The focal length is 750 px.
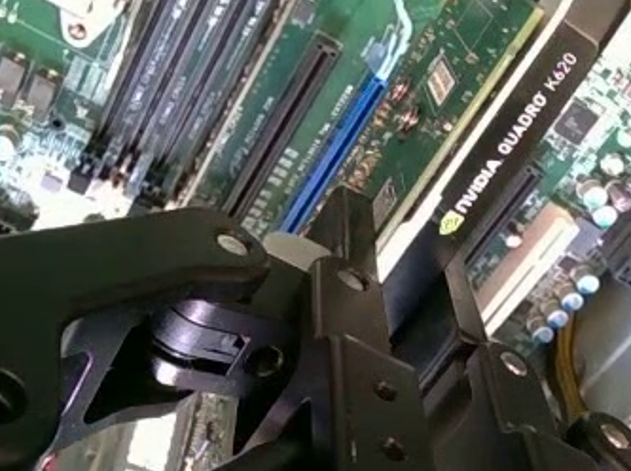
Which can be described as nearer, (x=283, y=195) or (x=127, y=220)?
(x=127, y=220)

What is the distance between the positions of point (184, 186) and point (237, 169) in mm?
19

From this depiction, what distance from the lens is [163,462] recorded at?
242 mm

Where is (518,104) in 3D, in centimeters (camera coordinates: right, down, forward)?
(3.4, -2.2, 12.5)

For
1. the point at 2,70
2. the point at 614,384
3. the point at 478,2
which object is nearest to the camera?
the point at 478,2

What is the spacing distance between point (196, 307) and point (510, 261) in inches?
7.50

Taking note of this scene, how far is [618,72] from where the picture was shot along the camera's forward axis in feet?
0.80

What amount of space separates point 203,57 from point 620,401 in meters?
0.18

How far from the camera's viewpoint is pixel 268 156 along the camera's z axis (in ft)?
0.83

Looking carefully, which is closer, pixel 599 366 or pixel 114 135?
pixel 114 135

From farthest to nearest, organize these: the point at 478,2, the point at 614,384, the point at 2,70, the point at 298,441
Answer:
the point at 614,384, the point at 2,70, the point at 478,2, the point at 298,441

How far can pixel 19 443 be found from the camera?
0.214 ft

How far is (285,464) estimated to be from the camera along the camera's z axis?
81 mm

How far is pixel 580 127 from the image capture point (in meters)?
0.25

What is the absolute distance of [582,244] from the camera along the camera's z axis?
0.883ft

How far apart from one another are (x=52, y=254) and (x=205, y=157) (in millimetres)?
168

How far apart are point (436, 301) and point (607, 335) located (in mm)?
165

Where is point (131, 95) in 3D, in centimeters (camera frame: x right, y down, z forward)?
(-5.8, -4.4, 24.3)

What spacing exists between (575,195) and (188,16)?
0.14 metres

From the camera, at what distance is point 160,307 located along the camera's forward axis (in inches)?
3.80

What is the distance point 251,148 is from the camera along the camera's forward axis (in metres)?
0.25

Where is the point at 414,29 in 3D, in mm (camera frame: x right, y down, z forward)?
(31, -64, 236)

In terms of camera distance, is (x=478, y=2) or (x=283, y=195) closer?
(x=478, y=2)
